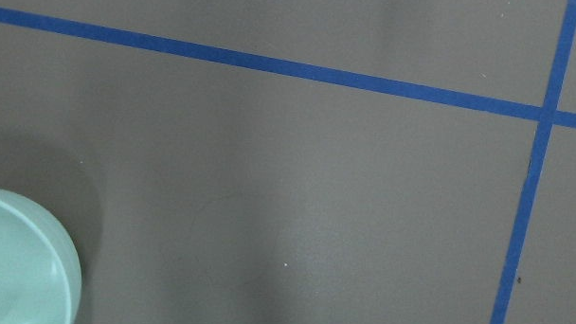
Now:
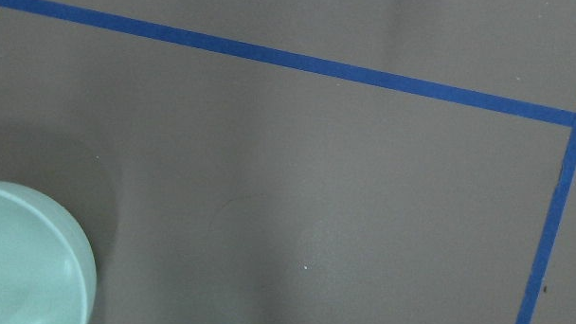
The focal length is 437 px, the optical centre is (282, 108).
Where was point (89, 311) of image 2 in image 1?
[74, 311]
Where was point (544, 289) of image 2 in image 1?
[518, 280]
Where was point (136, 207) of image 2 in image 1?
[120, 210]
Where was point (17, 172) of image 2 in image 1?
[4, 179]
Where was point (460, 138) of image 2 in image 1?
[431, 135]
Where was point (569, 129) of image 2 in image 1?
[536, 123]
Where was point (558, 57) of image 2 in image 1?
[522, 54]
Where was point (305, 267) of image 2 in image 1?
[286, 264]
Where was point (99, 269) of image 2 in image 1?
[86, 272]
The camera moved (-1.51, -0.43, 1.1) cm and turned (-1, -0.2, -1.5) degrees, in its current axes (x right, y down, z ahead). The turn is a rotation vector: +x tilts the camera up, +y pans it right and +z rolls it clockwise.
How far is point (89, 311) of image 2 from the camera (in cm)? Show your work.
In image 1: (74, 311)
Lens distortion: small
Corrected for the turn = (74, 311) rotated by (1, 0.2, 1.5) degrees = (72, 296)
Parallax in x = 72 − 89 = -17 px
Pixels from centre = 72 − 282 = -210 px
Depth = (focal length × move right − pixels from centre × move ahead) / parallax = (437 × (-1.51) − (-210) × 1.1) / (-17) = (-659.87 − (-231)) / (-17) = -428.87 / (-17) = 25.2 cm
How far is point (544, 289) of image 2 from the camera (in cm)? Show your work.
In image 1: (518, 280)
Lens distortion: small
Corrected for the turn = (518, 280) rotated by (1, 0.2, 1.5) degrees = (514, 278)
Parallax in x = 514 − 544 = -30 px
Pixels from centre = 514 − 282 = 232 px
Depth = (focal length × move right − pixels from centre × move ahead) / parallax = (437 × (-1.51) − 232 × 1.1) / (-30) = (-659.87 − 255.2) / (-30) = -915.07 / (-30) = 30.5 cm
